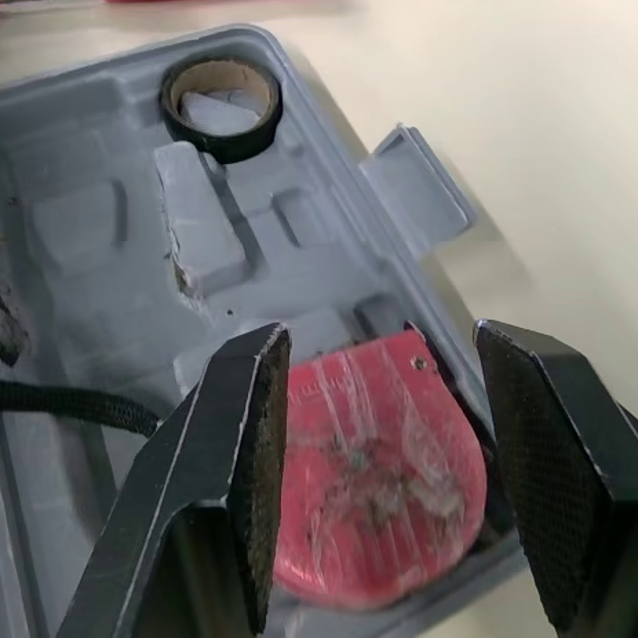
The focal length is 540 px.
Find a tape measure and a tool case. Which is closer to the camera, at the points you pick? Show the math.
Tape measure: at (379, 474), depth ≈ 12.9 cm
Tool case: at (70, 225), depth ≈ 16.8 cm
Depths: 12.9 < 16.8
Answer: tape measure
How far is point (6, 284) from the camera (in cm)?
15.6
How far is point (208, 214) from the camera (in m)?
0.163
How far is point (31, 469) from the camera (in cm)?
13.1
